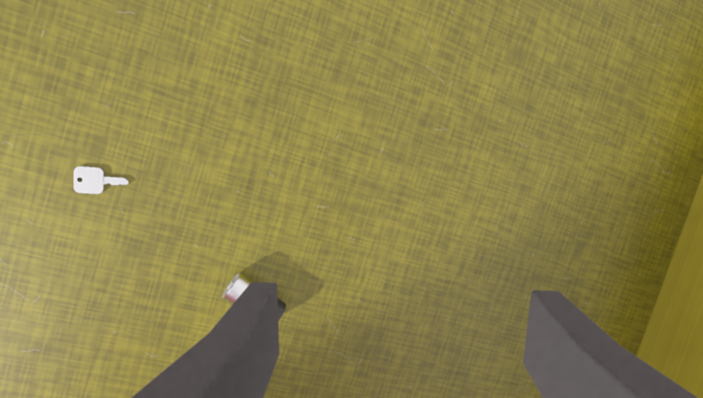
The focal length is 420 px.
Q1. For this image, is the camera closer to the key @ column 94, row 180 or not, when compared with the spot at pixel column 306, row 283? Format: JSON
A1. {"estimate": true}

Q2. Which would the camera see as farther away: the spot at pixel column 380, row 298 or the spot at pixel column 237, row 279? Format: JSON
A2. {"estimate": "spot at pixel column 380, row 298"}

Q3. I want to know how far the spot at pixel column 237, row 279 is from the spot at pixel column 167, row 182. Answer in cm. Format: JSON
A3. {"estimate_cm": 10.0}

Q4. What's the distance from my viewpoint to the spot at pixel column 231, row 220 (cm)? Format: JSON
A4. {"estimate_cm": 36.7}

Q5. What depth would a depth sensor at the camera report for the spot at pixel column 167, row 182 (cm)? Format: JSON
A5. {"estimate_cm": 35.1}

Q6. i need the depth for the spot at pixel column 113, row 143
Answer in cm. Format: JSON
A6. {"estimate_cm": 33.8}

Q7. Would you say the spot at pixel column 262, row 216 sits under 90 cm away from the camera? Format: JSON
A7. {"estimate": true}

